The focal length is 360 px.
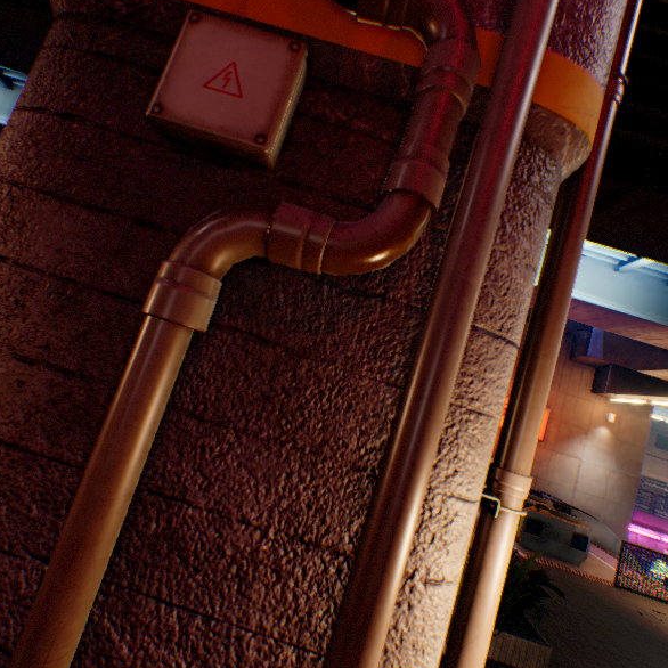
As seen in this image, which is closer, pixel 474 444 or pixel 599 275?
pixel 474 444

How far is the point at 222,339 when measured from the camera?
1756mm

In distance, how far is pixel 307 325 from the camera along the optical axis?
176cm

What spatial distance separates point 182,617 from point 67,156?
2.27 m

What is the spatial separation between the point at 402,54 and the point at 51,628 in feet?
9.44

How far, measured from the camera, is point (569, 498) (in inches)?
708

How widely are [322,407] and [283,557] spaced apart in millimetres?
679

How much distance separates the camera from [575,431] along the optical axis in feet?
60.3

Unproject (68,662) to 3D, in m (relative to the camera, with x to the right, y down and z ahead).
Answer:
(-0.97, 1.21, 1.37)

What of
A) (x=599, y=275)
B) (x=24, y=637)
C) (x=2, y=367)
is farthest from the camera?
(x=599, y=275)

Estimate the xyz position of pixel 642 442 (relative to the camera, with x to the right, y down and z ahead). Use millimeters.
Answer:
(15657, 5521, 18276)

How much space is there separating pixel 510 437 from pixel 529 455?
140mm

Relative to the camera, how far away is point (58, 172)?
6.13 ft

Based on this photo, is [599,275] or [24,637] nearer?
[24,637]

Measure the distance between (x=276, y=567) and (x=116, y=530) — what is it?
0.68 metres

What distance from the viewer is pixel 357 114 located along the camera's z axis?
1.89 metres

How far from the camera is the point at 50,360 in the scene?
5.75 feet

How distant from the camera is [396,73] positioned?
6.15ft

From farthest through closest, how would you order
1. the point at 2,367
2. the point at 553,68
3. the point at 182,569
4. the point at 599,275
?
1. the point at 599,275
2. the point at 553,68
3. the point at 2,367
4. the point at 182,569

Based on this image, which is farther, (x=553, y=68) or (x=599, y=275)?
(x=599, y=275)

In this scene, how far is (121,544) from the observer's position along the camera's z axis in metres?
1.65

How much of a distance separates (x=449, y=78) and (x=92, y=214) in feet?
5.88

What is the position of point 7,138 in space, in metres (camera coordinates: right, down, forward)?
(-1.72, -1.03, 1.95)
